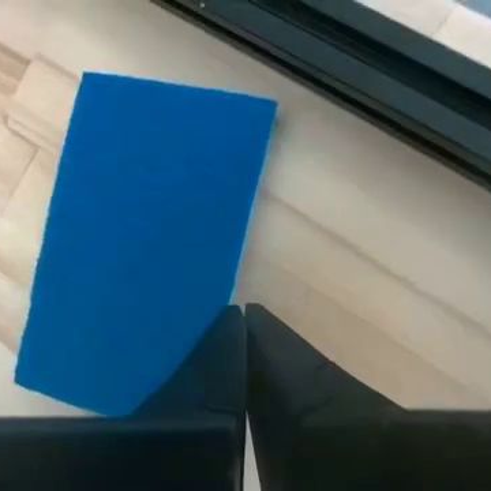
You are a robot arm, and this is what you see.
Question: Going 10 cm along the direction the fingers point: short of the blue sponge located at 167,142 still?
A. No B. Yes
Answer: A

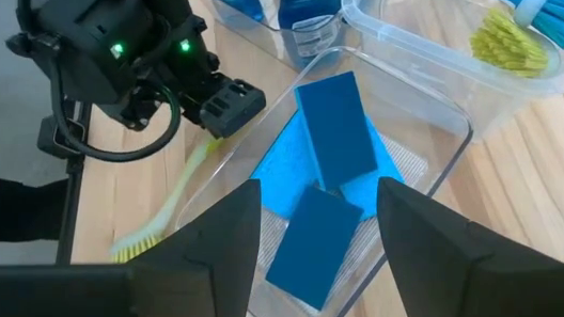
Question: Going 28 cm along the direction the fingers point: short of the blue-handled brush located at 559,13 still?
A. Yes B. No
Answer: B

